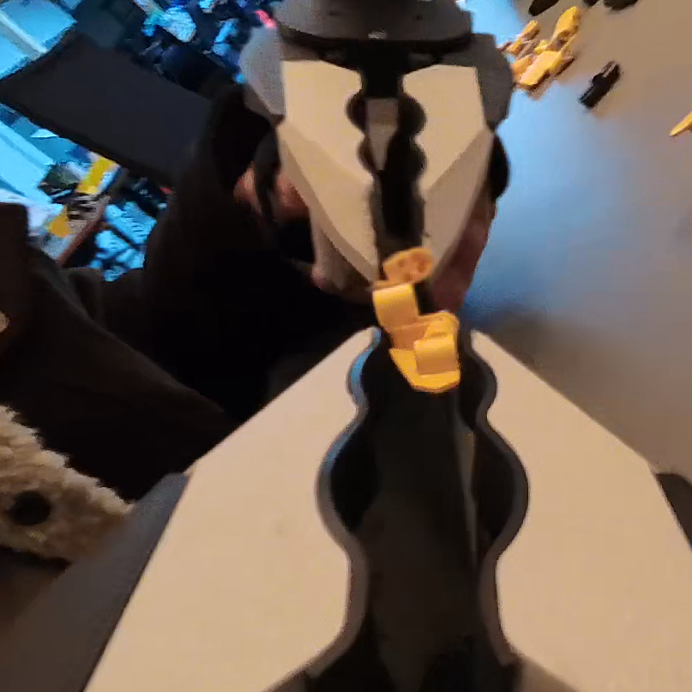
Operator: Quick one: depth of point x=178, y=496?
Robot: 9.3 cm
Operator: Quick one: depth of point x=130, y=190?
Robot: 404.3 cm
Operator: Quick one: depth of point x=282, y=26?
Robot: 25.8 cm
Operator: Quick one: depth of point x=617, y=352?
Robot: 22.5 cm
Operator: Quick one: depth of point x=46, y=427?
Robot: 29.8 cm
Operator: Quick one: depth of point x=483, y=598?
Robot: 7.3 cm
